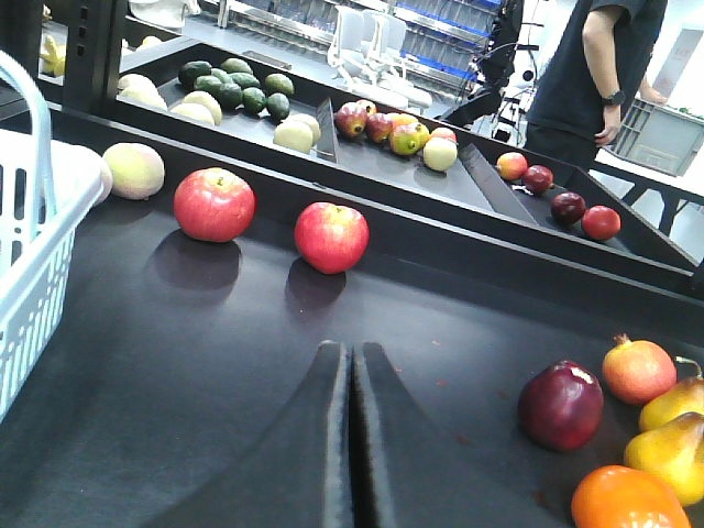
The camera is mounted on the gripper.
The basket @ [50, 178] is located 30.0 cm from the end effector's fingertips.
